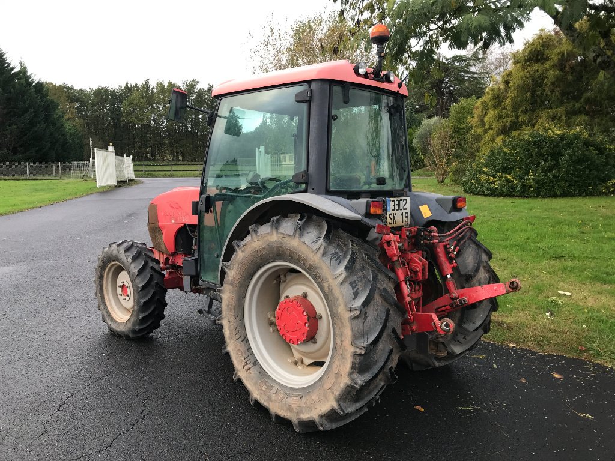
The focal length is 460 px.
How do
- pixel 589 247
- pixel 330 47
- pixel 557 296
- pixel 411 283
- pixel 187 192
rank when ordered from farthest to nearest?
1. pixel 330 47
2. pixel 589 247
3. pixel 557 296
4. pixel 187 192
5. pixel 411 283

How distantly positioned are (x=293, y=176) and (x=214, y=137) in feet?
3.39

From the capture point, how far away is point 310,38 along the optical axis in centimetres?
2180

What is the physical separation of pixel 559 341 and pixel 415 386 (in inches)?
66.8

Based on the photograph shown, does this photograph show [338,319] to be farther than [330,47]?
No

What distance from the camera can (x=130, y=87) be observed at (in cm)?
7362

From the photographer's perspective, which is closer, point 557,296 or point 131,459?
point 131,459

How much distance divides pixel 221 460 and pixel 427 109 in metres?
50.9

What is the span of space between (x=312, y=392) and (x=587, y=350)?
9.08ft

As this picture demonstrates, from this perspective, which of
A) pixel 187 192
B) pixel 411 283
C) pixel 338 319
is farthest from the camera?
pixel 187 192

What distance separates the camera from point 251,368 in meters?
3.03

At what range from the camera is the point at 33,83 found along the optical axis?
44.0 m

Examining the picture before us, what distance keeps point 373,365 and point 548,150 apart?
14944 mm

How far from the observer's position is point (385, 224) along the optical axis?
118 inches

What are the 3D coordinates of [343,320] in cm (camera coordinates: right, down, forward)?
(19, 49, 250)

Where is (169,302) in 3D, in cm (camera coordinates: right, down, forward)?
(-166, 87, 554)

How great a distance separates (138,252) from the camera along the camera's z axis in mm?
4215

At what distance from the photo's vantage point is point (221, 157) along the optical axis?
12.2 ft

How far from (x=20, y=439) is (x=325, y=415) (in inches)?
72.4

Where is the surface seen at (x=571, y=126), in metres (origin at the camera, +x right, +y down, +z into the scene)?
(9.55, -3.77, 16.66)

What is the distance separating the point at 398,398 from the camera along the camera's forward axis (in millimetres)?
3254

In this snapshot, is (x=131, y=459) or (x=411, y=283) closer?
(x=131, y=459)

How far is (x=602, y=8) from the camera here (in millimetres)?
6359
